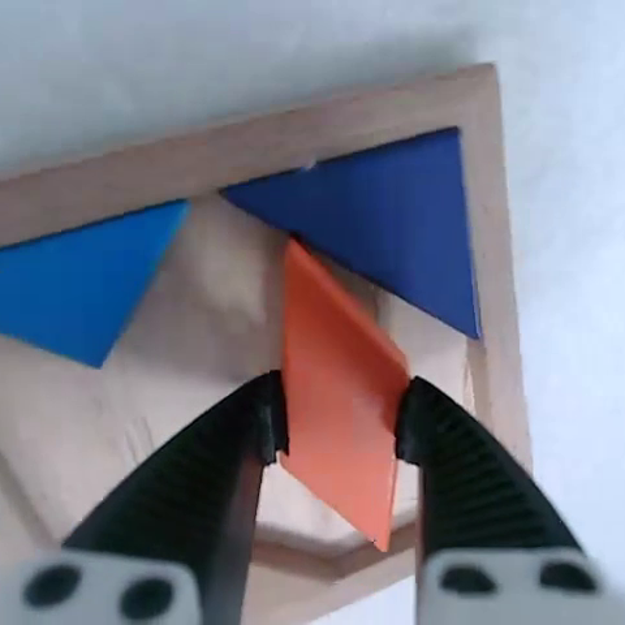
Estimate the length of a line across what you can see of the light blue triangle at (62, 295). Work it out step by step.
True size ≈ 2.5 cm
Edges: (47, 236), (80, 362)
Apparent size = sqrt((80 - 47)^2 + (362 - 236)^2) = 130 px
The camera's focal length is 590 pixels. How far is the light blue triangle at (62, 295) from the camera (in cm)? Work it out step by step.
Distance = focal length * true size / apparent size = 590 * 2.5 / 130 = 11.3 cm
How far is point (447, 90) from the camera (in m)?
0.117
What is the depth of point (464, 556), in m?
0.079
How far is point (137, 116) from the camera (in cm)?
10.6
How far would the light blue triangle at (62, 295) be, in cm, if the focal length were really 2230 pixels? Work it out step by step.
Distance = focal length * true size / apparent size = 2230 * 2.5 / 130 = 42.9 cm
